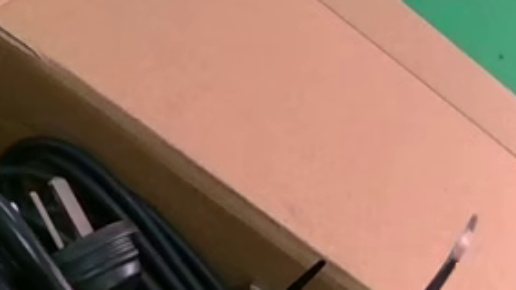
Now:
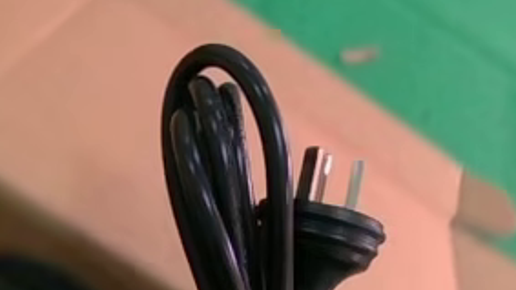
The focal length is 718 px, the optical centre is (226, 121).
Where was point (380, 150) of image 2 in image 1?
[453, 88]
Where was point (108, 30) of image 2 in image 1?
out of view
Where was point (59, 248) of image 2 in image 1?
[125, 152]
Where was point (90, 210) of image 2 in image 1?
[161, 112]
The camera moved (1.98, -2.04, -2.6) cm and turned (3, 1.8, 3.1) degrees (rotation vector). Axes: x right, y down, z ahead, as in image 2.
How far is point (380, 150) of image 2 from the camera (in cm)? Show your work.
In image 1: (453, 88)
Lens distortion: small
With the camera's turn undone = (453, 88) rotated by (-3, -1.8, -3.1) degrees = (427, 114)
Parallax in x = 427 − 380 = 47 px
Pixels from centre = 427 − 226 = 201 px
Depth = (focal length × move right − pixels from centre × move ahead) ÷ parallax = (718 × 1.98 − 201 × (-2.6)) ÷ 47 = (1421.64 − (-522.6)) ÷ 47 = 1944.24 ÷ 47 = 41.4 cm
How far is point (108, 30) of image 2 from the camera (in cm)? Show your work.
In image 1: out of view, so can't triangulate
Depth by eye ≈ 33.7 cm
